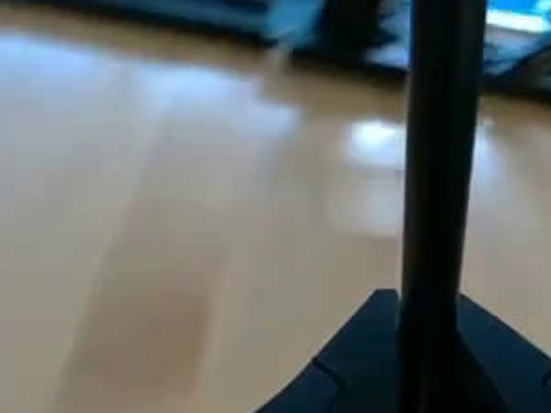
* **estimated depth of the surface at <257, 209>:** 306 millimetres
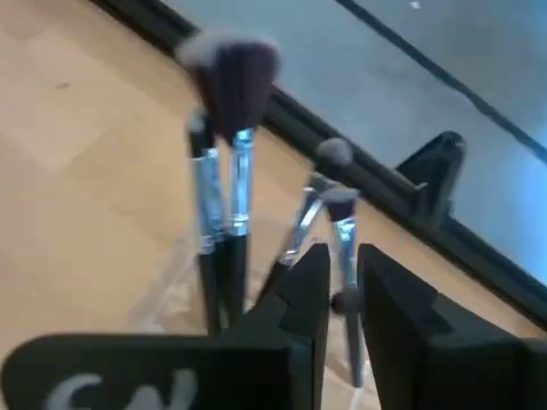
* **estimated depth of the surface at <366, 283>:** 91 millimetres
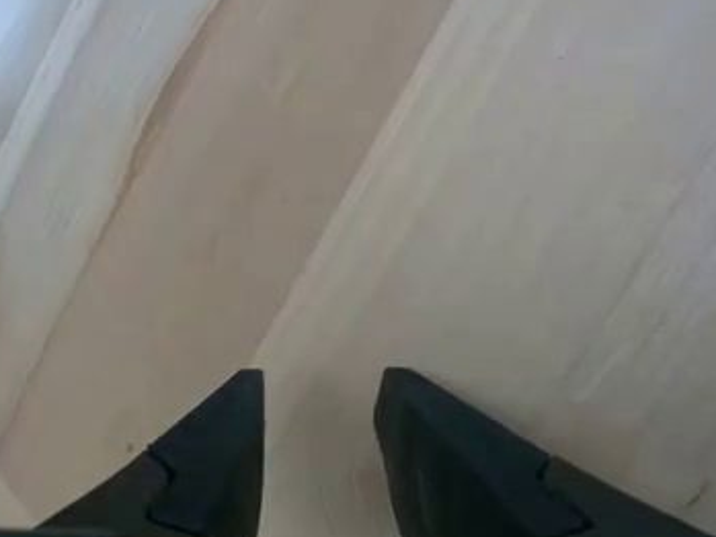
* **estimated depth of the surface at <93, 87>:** 148 millimetres
